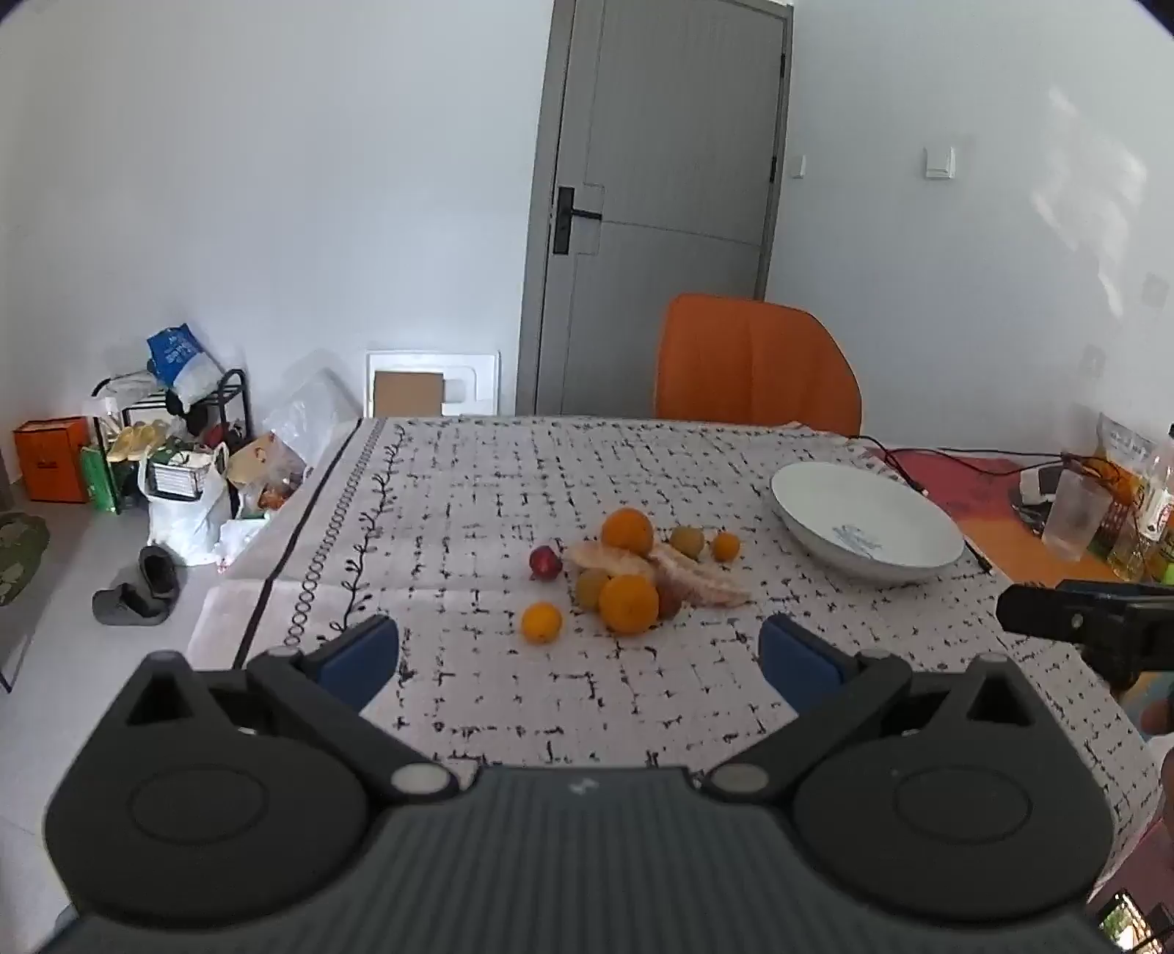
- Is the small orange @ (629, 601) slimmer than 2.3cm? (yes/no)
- No.
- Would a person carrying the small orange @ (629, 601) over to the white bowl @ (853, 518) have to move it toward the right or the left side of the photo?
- Right.
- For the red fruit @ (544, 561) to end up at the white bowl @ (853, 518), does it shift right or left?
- Right.
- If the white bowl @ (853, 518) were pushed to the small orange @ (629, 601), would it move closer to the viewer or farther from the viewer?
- Closer.
